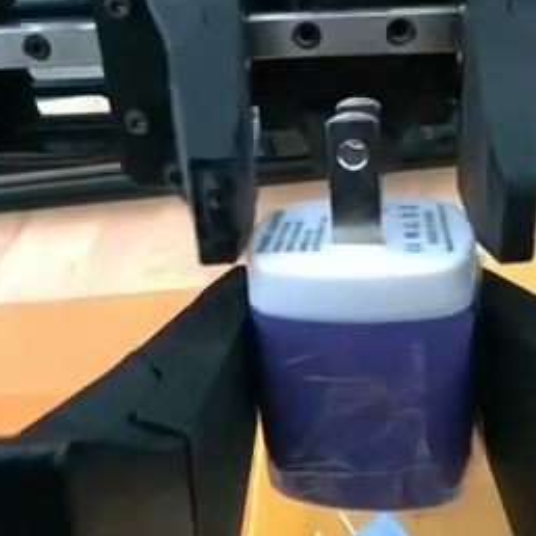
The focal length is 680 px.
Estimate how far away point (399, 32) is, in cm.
14.1
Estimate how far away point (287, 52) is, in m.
0.145
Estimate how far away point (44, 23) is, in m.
0.156
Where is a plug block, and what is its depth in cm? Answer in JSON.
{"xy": [364, 335], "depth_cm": 8.5}
